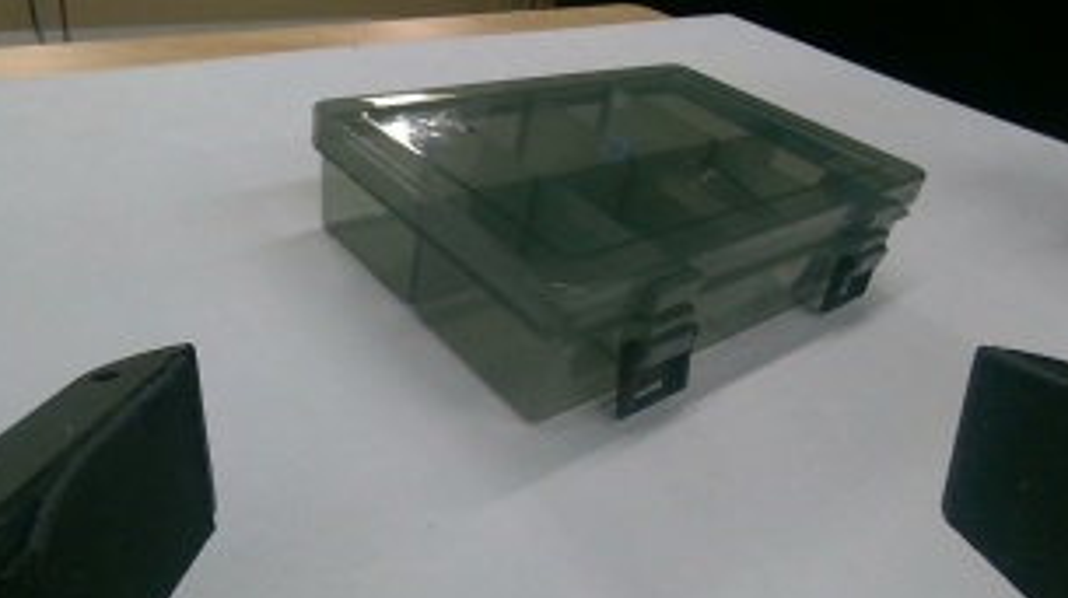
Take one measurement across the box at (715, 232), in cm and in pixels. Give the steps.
Physical size: about 20.2 cm
Opposite edges: (371, 267), (904, 214)
Size in the image = sqrt((904 - 371)^2 + (267 - 214)^2) = 536 px
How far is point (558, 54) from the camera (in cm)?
50.8
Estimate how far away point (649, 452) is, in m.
0.216
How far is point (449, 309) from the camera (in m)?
0.230
